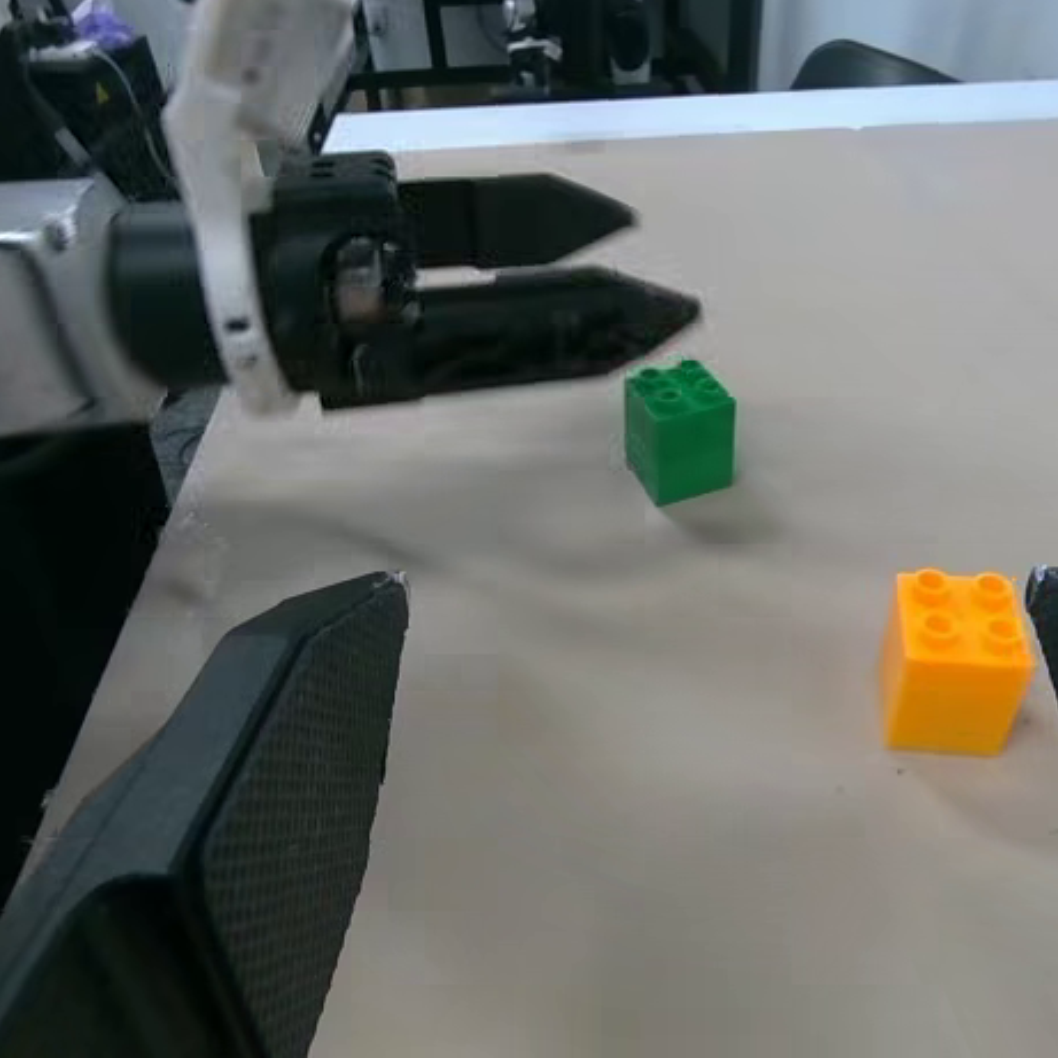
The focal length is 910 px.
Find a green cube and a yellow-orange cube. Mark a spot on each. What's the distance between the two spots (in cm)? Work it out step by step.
Green cube: pixel (678, 409), depth ≈ 29.4 cm
Yellow-orange cube: pixel (958, 655), depth ≈ 21.3 cm
Gap across the image ≈ 9.1 cm
Depth gap = 29.4 - 21.3 = 8.1 cm
Total distance = √(gap across the image² + depth gap²) = √(9.1² + 8.1²) = 12.2 cm
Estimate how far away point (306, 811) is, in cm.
7.1
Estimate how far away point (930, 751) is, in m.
0.234
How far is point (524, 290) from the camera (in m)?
0.223
